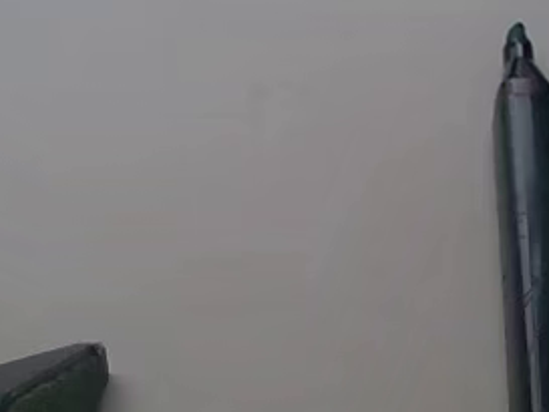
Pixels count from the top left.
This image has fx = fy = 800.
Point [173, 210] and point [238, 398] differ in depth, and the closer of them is point [238, 398].
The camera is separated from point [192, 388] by 0.102 m.
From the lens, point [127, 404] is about 0.102 m away.
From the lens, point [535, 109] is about 0.114 m away.
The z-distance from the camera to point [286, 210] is 0.120 m.
